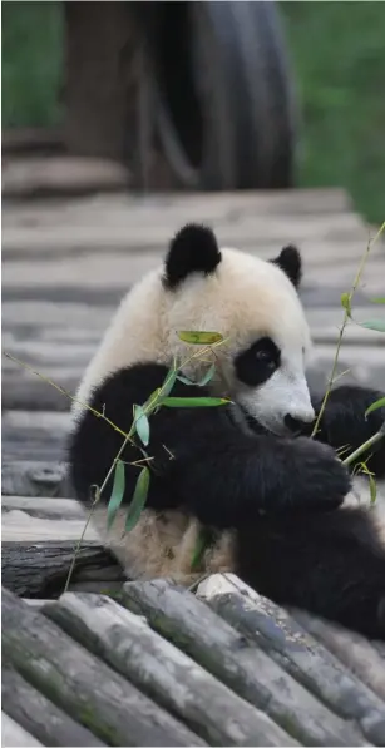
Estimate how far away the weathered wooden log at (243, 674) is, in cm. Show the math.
Edges: (137, 583), (343, 745)
Physical size: about 40.7 cm
Size in pixels = sqrt((343 - 137)^2 + (745 - 583)^2) = 262 px
Focal length: about 5370 px
Depth = focal length * physical size / size in pixels = 5370 * 40.7 / 262 = 834.2 cm
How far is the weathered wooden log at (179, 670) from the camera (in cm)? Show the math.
Edges: (64, 594), (261, 746)
Physical size: about 38.5 cm
Size in pixels = sqrt((261 - 64)^2 + (746 - 594)^2) = 249 px
Depth = focal length * physical size / size in pixels = 5370 * 38.5 / 249 = 830.3 cm
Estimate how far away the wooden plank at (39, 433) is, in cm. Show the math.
Edges: (1, 436), (68, 436)
Physical size: about 12.5 cm
Size in pixels = 68 - 1 = 67 px
Depth = focal length * physical size / size in pixels = 5370 * 12.5 / 67 = 1001.9 cm
